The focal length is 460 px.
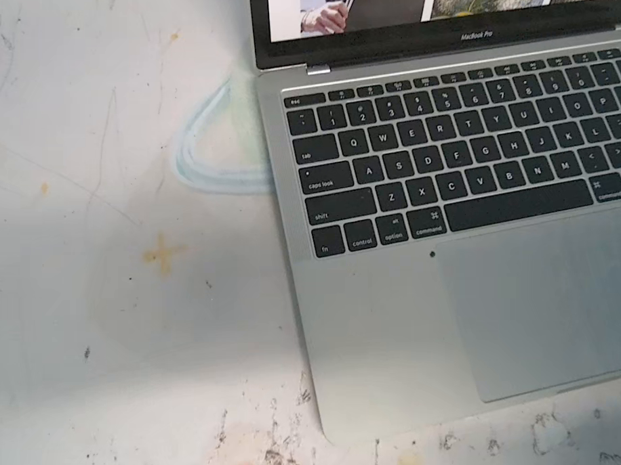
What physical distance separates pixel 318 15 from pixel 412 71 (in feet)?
0.244

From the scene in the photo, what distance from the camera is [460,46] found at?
12.08 inches

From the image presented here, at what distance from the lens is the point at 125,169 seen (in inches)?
10.88

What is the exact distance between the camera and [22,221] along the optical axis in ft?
0.862

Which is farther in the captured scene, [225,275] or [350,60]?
[350,60]

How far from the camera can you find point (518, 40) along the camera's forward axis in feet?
1.028

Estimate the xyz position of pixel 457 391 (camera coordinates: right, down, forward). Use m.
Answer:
(0.078, 0.080, 0.244)

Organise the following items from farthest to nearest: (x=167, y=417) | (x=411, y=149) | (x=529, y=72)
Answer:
(x=529, y=72)
(x=411, y=149)
(x=167, y=417)

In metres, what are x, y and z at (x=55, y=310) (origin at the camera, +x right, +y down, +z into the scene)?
(-0.139, 0.040, 0.249)

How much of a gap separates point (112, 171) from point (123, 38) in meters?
0.092

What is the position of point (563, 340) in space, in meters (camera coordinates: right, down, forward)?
(0.142, 0.057, 0.256)

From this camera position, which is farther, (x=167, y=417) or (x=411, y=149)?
(x=411, y=149)

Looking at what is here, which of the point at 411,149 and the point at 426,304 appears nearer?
the point at 426,304

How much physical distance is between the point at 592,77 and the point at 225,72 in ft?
0.821

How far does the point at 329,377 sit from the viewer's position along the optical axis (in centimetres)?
24.1

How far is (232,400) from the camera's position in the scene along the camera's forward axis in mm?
241

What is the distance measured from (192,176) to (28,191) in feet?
0.311

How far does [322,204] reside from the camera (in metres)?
0.271

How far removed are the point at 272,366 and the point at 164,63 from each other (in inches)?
7.69

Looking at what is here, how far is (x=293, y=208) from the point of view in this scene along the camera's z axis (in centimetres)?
26.9

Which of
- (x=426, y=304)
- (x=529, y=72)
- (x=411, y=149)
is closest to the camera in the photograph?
(x=426, y=304)

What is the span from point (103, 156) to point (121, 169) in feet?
0.047

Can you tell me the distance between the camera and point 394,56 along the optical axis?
0.995 ft
